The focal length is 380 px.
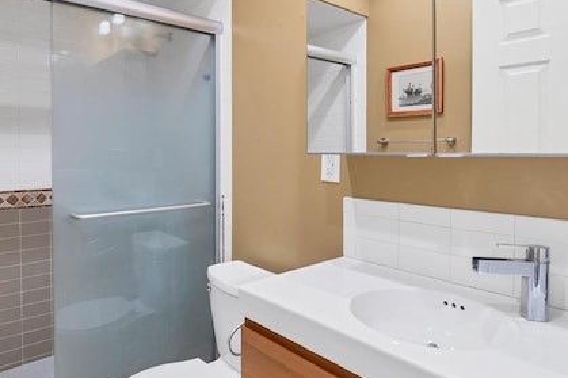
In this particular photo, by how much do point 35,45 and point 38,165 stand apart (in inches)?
29.3

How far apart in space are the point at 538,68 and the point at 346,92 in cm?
55

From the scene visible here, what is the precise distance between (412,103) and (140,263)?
1337 mm

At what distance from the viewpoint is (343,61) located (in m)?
1.37

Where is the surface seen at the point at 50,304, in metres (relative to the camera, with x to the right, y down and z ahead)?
(-1.46, 0.71, 2.30)

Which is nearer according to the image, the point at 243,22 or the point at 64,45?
the point at 64,45

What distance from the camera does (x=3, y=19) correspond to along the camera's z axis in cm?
198

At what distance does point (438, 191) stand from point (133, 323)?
1414 millimetres

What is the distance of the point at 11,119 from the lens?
6.79 feet

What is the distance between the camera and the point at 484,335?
1.05 meters

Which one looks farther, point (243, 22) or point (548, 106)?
point (243, 22)

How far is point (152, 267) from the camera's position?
1801 millimetres

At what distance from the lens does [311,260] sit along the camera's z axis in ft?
5.27

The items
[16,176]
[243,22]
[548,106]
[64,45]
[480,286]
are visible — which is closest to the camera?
[548,106]

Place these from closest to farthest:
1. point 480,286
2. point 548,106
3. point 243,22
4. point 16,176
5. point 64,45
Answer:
point 548,106
point 480,286
point 64,45
point 243,22
point 16,176

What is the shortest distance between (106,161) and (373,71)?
1125 mm

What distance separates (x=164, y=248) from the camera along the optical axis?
1.83m

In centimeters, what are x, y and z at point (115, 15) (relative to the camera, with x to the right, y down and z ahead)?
(-72, -75, 152)

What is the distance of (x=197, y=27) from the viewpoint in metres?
1.78

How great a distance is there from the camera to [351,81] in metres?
1.35

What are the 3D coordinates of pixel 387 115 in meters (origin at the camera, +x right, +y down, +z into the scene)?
(0.32, -0.24, 1.26)

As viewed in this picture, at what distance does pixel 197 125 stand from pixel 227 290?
827 mm

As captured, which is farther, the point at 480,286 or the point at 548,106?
the point at 480,286
